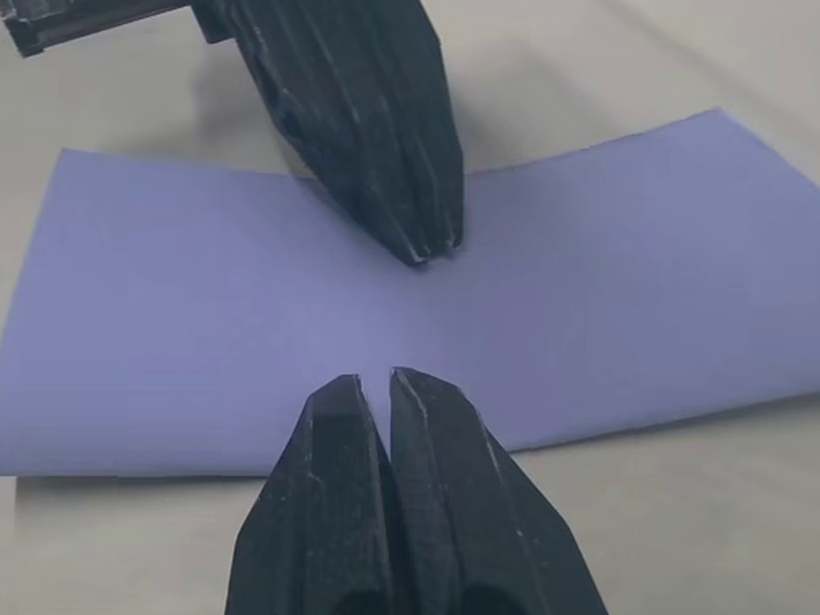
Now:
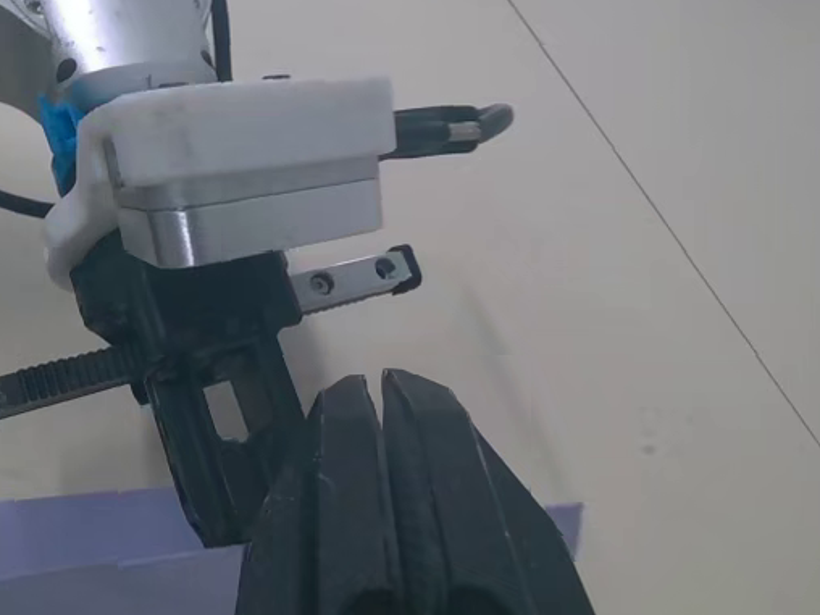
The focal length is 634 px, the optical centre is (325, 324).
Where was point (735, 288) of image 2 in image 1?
out of view
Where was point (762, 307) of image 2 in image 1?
out of view
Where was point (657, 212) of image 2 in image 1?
out of view
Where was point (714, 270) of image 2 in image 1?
out of view
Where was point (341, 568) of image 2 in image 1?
on the gripper
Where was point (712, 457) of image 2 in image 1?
out of view
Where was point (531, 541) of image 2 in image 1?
on the gripper
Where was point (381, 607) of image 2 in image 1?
on the gripper
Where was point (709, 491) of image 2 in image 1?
out of view
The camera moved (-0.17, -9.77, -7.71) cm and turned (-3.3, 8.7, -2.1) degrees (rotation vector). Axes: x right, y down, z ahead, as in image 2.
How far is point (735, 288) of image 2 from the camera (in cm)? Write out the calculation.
Match in image 1: out of view, so can't triangulate
Depth by eye ≈ 31.3 cm
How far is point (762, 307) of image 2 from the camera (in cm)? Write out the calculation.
Match in image 1: out of view, so can't triangulate
Depth by eye ≈ 30.9 cm
